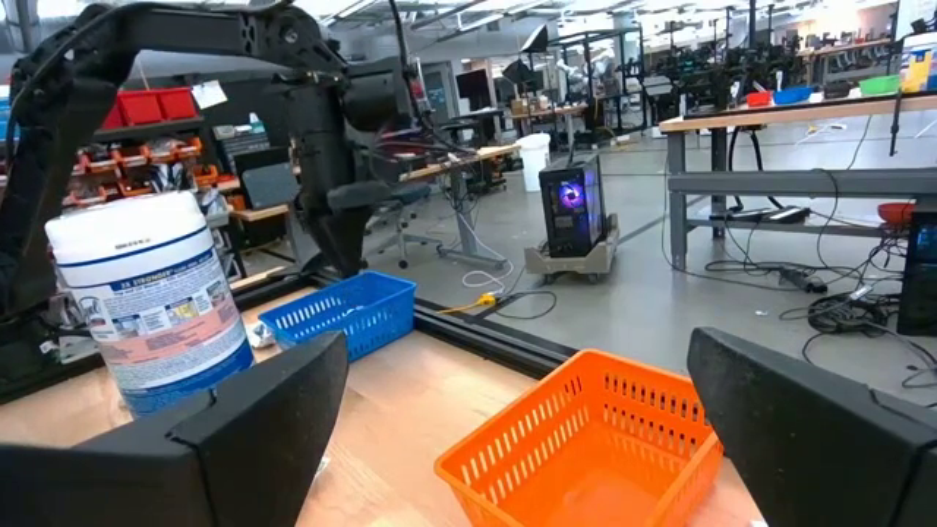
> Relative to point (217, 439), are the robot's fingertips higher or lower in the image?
higher
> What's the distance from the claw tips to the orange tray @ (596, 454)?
0.261 m
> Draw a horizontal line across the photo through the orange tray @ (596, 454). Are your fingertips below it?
no
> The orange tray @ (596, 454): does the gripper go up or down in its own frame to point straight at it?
down
